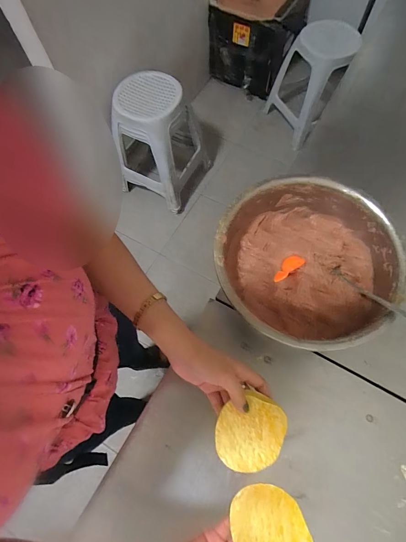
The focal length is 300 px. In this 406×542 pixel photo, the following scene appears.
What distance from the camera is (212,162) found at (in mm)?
1579

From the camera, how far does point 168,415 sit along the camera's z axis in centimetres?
50.2

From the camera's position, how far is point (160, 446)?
48.0 cm

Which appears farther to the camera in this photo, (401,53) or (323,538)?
(401,53)

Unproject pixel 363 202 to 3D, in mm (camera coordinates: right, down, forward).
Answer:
(261, -111, 495)

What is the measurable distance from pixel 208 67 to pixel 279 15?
0.551 meters

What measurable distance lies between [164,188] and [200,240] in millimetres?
290

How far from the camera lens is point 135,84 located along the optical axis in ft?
3.811

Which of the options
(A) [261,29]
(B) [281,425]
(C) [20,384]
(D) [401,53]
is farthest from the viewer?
(A) [261,29]

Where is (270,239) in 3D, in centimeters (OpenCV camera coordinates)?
(12.2, -5.8, 55.2)

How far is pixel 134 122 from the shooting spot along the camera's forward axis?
1169mm

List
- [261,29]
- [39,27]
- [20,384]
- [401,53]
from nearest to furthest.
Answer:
[20,384], [39,27], [401,53], [261,29]

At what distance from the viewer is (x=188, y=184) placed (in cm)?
153.2

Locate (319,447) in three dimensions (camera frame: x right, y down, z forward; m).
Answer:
(0.179, 0.272, 0.468)

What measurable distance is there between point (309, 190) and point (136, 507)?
1.882ft

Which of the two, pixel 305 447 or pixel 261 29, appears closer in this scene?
pixel 305 447

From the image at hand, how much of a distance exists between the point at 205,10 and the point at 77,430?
1966mm

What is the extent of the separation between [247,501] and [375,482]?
0.245m

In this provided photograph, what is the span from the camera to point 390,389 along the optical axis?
0.494 m

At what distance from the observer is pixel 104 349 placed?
419mm

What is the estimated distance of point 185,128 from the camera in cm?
143.0

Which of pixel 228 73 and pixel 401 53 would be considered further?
pixel 228 73

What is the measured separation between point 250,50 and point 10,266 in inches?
71.94
